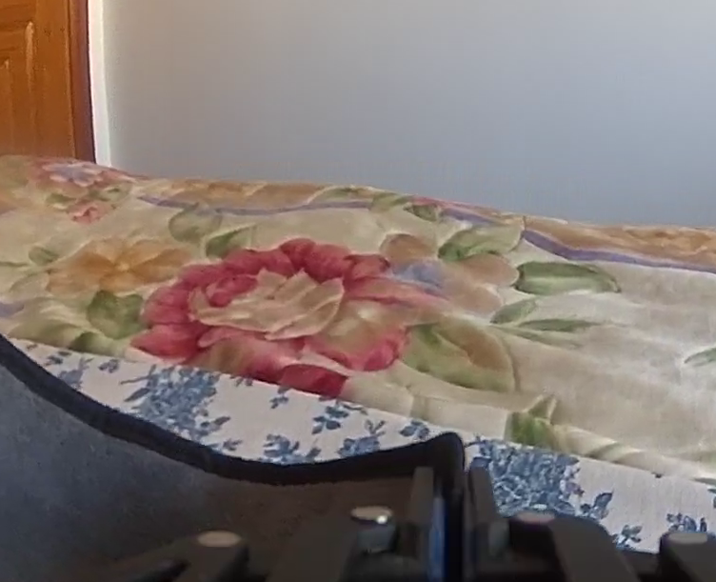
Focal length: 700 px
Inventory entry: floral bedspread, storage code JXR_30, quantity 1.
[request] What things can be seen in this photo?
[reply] Floral bedding, a wall, a wooden door, a dark-edged grey object, gripper parts
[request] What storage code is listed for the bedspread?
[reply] JXR_30
[request] please estimate depth for the spot at (175, 352)
Give it in mm.
[reply] around 542 mm
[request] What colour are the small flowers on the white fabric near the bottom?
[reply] Blue
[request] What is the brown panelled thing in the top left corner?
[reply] It looks like part of a wooden door.
